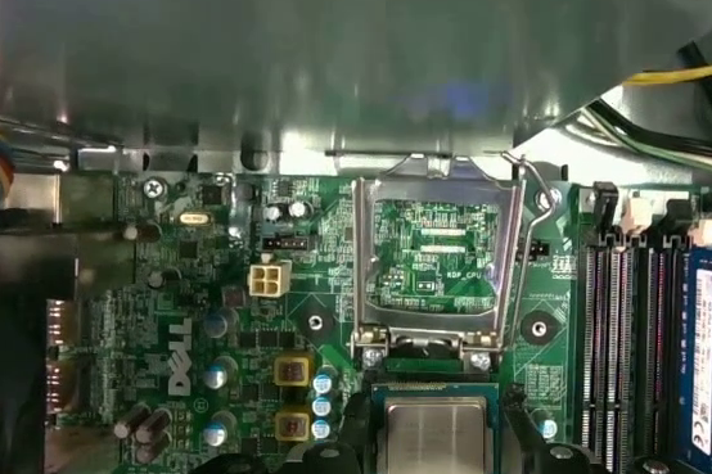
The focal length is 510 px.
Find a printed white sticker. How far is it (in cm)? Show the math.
Location: (707, 280)
Edges: (701, 450), (706, 270)
Size in the image = √((706 - 701)² + (450 - 270)²) = 180 px
True size ≈ 5.3 cm
Depth = focal length × true size / size in the image = 510 × 5.3 / 180 = 15.0 cm
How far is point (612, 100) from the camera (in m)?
0.180
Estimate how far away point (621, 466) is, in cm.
16.7
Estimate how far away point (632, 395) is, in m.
0.167
